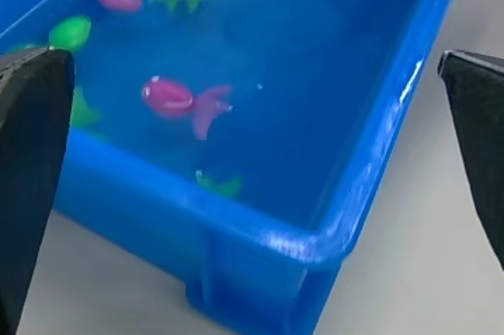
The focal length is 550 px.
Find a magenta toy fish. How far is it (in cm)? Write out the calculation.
Position in the image: (164, 96)
Endpoints: (144, 103), (221, 113)
Span in the image = sqrt((221 - 144)^2 + (113 - 103)^2) = 78 px
Actual span: about 3.4 cm
Depth = focal length * actual span / span in the image = 550 * 3.4 / 78 = 24.0 cm
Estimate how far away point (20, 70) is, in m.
0.08
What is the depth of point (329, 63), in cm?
26.7
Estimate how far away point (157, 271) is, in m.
0.21
